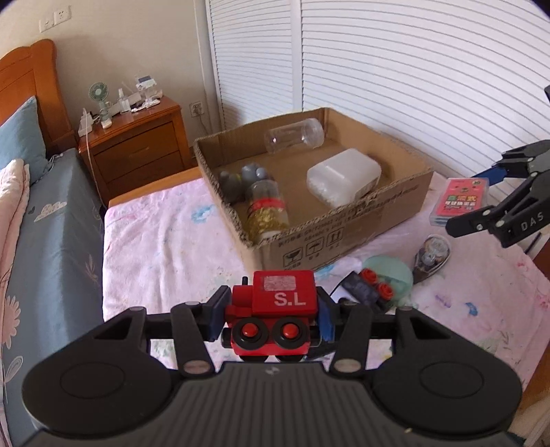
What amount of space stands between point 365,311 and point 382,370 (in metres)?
0.037

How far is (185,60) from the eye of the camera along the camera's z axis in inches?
45.22

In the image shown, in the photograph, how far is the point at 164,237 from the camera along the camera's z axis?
0.323 meters

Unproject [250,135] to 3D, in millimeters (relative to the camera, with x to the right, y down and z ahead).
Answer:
(-35, -156, 401)

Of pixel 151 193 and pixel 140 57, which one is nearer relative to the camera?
pixel 151 193

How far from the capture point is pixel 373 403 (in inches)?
1.75

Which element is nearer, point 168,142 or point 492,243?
point 492,243

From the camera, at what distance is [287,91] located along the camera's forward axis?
2.811ft

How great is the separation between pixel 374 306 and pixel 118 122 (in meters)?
1.154

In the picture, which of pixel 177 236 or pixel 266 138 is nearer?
pixel 177 236

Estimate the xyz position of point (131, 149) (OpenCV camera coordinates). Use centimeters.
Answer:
(-59.8, -34.4, 93.3)

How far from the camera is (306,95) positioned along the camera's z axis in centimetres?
75.9

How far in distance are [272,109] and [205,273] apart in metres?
0.918

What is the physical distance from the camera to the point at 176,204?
370 millimetres

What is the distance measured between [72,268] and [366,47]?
34.13 inches

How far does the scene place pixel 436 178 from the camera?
38.0 cm

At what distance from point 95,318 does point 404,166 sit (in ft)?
2.099

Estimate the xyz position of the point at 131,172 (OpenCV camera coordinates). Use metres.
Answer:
(-0.625, -0.260, 0.996)

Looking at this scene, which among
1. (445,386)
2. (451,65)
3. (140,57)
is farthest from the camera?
(140,57)

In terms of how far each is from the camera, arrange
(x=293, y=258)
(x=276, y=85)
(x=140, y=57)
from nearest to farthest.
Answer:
(x=293, y=258), (x=276, y=85), (x=140, y=57)

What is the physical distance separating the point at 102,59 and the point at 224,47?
0.646m

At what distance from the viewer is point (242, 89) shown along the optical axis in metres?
1.122

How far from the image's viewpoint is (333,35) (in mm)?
536
